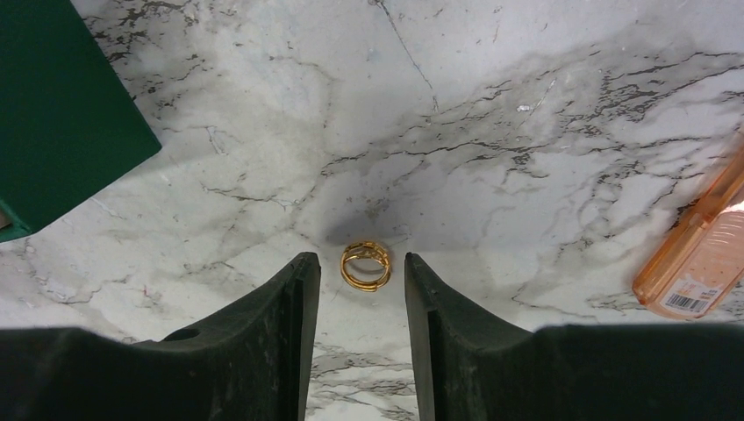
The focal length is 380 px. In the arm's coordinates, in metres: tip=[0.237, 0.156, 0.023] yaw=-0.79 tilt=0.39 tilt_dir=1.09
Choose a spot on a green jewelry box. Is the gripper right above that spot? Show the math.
Green jewelry box: pixel (75, 133)
Going straight down, the gripper lands at: (365, 244)
Gap right in the picture ≈ -0.082 m
Gap up in the picture ≈ 0.056 m
Picture right, in the arm's axes = (cos(yaw), sin(yaw)) = (cos(-0.79), sin(-0.79)) = (0.704, -0.710)
Picture up, in the arm's axes = (-sin(yaw), cos(yaw)) = (0.710, 0.704)
Move = gap right × picture right + gap up × picture up = -0.082 × (0.704, -0.710) + 0.056 × (0.710, 0.704) = (-0.018, 0.098) m
Target = tip + move = (0.237, 0.156) + (-0.018, 0.098) = (0.219, 0.254) m
Distance to move = √((-0.018)² + 0.098²) = 0.100 m
Lined up (within 0.02 m)? 0.100 ≥ 0.02, so no
